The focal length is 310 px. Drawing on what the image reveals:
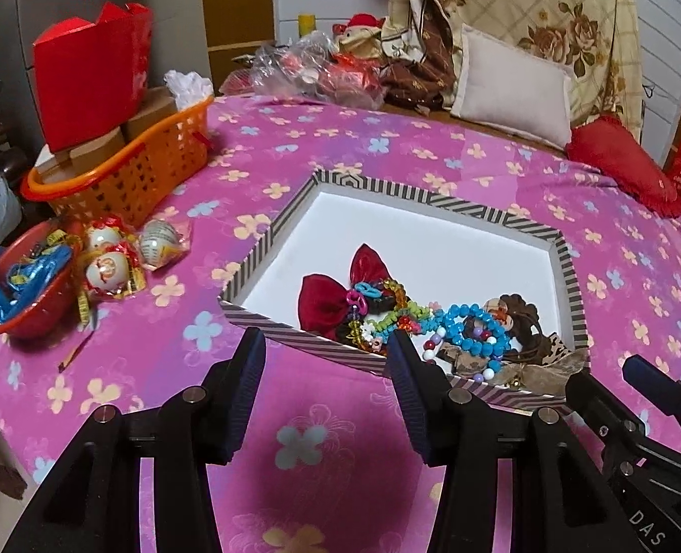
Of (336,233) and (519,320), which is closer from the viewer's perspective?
(519,320)

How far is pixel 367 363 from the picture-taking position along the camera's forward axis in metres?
0.226

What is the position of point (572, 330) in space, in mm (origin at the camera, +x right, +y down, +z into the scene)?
(229, 56, 242)

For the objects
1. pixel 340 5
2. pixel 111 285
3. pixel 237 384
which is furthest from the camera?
pixel 340 5

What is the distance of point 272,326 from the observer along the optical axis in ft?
0.782

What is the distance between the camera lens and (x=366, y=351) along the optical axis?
0.234 meters

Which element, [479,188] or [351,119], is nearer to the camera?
[479,188]

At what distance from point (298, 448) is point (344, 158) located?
428 millimetres

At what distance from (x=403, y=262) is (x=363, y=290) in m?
0.079

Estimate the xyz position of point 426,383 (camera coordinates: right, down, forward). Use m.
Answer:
(0.025, 0.031, 0.085)

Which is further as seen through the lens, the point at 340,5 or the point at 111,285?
the point at 340,5

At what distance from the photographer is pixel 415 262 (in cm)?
32.5

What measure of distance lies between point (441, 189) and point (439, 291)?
0.181 meters

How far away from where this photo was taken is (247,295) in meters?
0.289

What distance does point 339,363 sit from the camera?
0.246 metres

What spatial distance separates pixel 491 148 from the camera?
545 mm

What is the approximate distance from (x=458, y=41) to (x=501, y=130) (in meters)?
0.343

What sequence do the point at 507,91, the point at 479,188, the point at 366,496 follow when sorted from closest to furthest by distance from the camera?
the point at 366,496
the point at 479,188
the point at 507,91

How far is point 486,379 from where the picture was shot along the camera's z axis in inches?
8.49

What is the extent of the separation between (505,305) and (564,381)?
0.299 ft

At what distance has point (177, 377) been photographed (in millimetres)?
230

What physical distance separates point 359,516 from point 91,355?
0.281 m

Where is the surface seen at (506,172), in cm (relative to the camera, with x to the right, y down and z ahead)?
(29.9, -18.2, 47.7)
